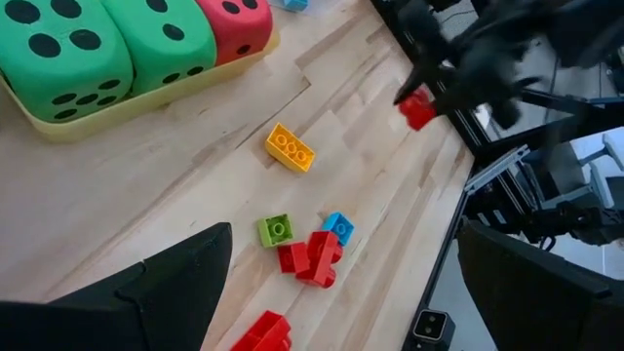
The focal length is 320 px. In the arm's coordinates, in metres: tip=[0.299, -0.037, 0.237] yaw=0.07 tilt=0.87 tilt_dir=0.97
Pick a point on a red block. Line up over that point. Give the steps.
Red block: pixel (417, 110)
Going straight down, the gripper lands at: (172, 259)
Gap right in the picture: about 0.234 m
Gap up in the picture: about 0.178 m
Picture right, in the arm's axes = (cos(yaw), sin(yaw)) = (cos(0.07), sin(0.07)) = (0.998, 0.070)
Picture up, in the arm's axes = (-sin(yaw), cos(yaw)) = (-0.070, 0.998)
Move = gap right * picture right + gap up * picture up = 0.234 * (0.998, 0.070) + 0.178 * (-0.070, 0.998) = (0.221, 0.194) m
Goal = tip + move = (0.299, -0.037) + (0.221, 0.194) = (0.520, 0.157) m
Distance to move = sqrt(0.221^2 + 0.194^2) = 0.294 m
Lined up before moving (within 0.02 m)? 0.294 >= 0.02, so no
